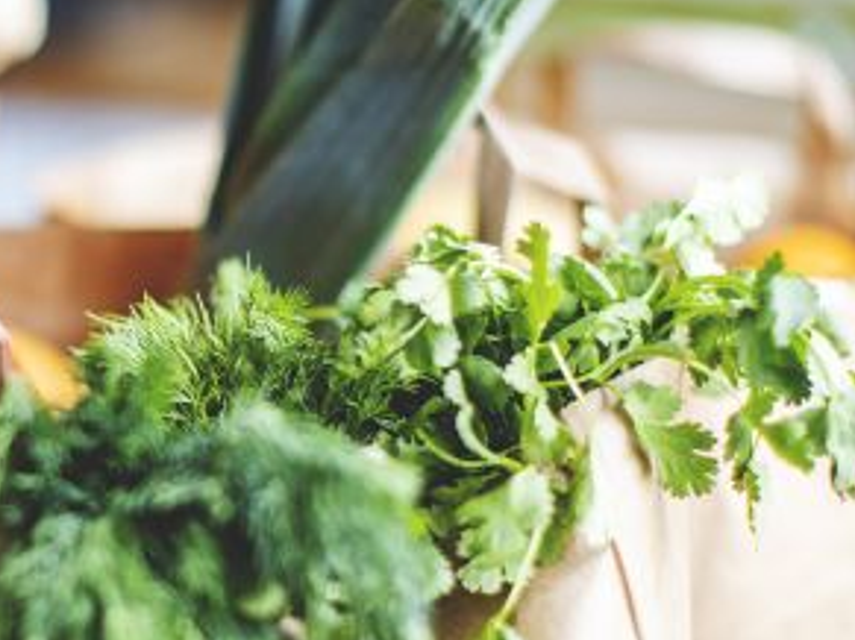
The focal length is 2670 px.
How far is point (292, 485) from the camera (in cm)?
60.6
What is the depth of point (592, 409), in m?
0.653
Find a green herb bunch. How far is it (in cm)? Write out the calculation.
Position in the image: (571, 353)
Opposite edges: (348, 430), (824, 312)
Span in pixels = √((824 - 348)² + (430 - 312)²) = 490 px
Real span ≈ 12.1 cm
Depth = focal length · real span / span in pixels = 2670 · 12.1 / 490 = 65.9 cm
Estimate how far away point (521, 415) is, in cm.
65.0
